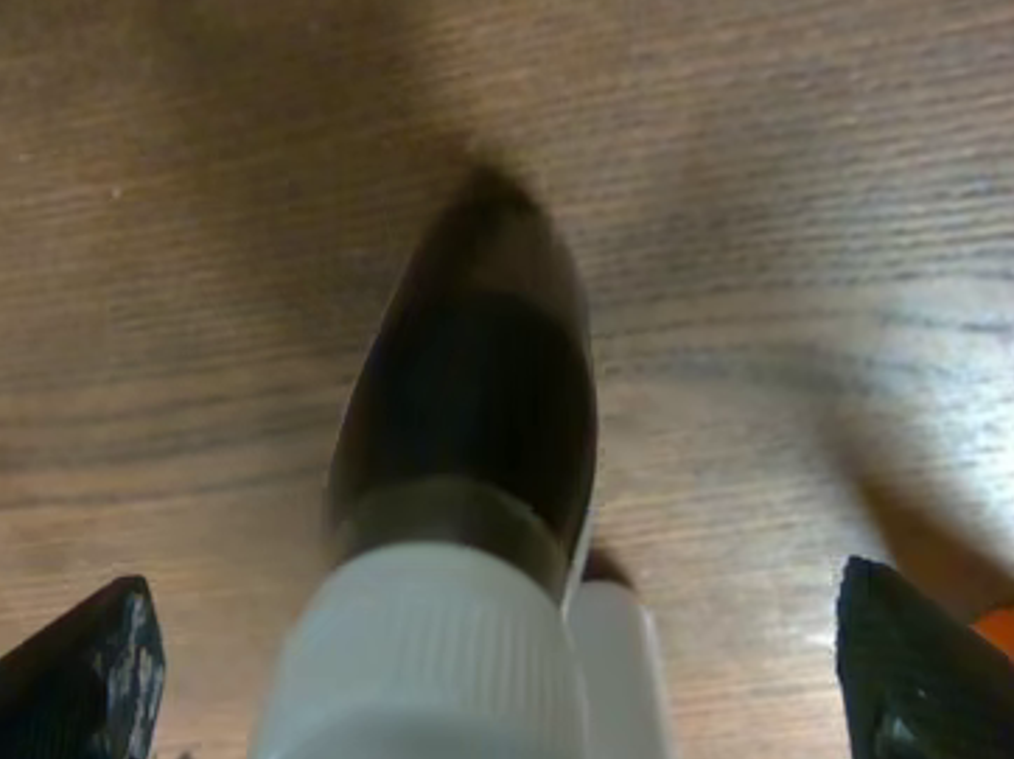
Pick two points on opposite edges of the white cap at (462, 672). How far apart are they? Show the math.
Physical size ≈ 2.6 cm
Edge pixels: (278, 672), (578, 672)
Apparent size = 578 - 278 = 300 px
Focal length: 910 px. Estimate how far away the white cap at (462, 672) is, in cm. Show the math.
Depth = focal length · physical size / apparent size = 910 · 2.6 / 300 = 7.9 cm
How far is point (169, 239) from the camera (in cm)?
17.8
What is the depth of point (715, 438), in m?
0.18
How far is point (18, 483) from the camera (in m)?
0.20
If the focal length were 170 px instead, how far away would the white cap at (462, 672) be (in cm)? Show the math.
Depth = focal length · physical size / apparent size = 170 · 2.6 / 300 = 1.5 cm
